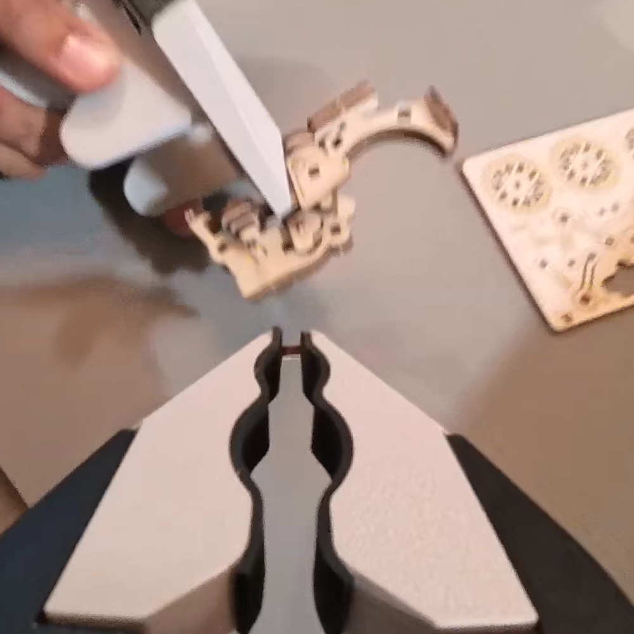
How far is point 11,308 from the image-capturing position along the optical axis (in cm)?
20.7

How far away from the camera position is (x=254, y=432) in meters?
0.099

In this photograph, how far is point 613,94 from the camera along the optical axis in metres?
0.283

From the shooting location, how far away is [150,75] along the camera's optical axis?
0.167m

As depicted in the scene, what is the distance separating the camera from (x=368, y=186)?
0.247 metres

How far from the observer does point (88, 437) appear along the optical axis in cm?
18.7

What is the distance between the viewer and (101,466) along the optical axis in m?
0.082

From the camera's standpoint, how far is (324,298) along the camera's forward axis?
220 mm

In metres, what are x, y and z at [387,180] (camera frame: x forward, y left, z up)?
(0.249, -0.031, 0.060)

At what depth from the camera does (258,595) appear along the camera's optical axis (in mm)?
73

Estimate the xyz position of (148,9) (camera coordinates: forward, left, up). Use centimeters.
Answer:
(15.6, 4.9, 8.6)
